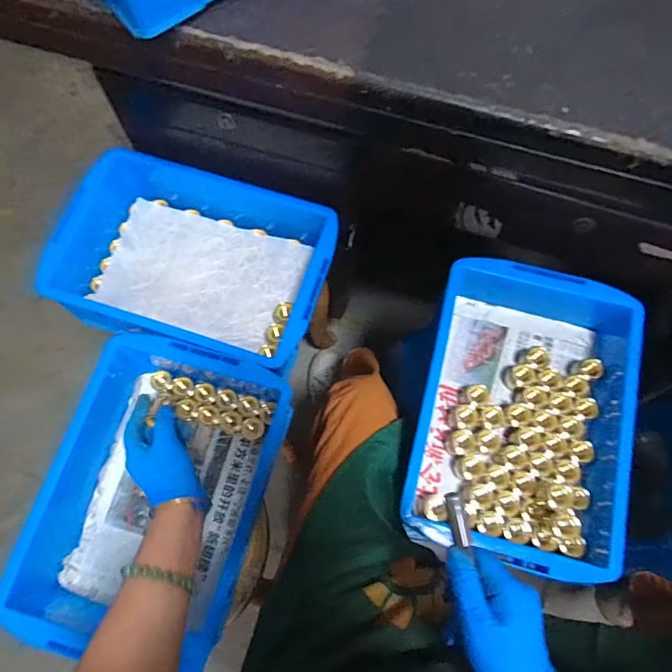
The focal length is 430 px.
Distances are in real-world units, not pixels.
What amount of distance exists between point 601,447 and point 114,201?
0.75 m

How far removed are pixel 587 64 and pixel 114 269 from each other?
0.60 metres

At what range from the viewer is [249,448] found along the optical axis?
1.912 ft

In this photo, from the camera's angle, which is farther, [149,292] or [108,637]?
[149,292]

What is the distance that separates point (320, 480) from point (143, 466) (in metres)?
0.20

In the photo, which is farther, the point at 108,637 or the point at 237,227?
the point at 237,227

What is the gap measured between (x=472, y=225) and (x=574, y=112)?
23.4 cm

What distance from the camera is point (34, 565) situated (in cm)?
44.8

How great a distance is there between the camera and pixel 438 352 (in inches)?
20.86

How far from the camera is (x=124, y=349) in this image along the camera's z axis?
52.8cm

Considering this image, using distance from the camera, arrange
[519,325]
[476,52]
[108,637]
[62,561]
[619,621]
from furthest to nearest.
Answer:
[619,621] > [519,325] > [62,561] > [476,52] > [108,637]

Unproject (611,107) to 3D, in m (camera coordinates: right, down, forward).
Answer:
(0.223, -0.180, 0.391)

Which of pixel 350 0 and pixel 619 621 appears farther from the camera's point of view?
pixel 619 621

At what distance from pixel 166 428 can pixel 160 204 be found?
397 millimetres

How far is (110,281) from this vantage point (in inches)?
24.89

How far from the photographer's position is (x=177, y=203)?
711mm

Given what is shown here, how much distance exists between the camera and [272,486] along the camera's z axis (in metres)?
0.90

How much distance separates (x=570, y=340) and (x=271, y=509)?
646 millimetres

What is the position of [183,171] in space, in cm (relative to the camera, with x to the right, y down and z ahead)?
(-23.0, -23.7, 67.8)

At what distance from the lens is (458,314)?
0.62 meters

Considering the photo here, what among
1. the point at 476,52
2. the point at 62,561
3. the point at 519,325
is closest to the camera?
the point at 476,52

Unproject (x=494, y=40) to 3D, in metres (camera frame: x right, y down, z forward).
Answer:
(0.134, -0.246, 0.417)

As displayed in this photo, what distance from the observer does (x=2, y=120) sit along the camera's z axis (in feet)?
4.34
